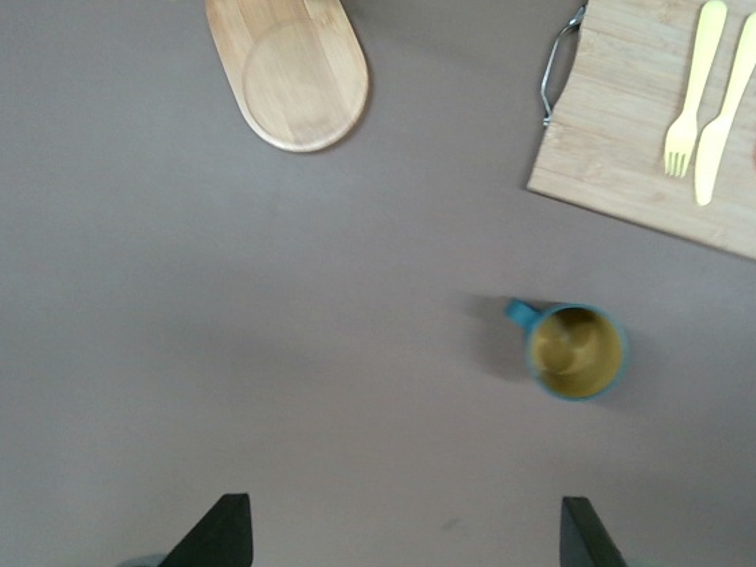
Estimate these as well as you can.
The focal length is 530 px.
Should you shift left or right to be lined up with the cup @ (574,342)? right
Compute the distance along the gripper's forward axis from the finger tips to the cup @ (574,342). about 0.370 meters
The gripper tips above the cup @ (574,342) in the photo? no
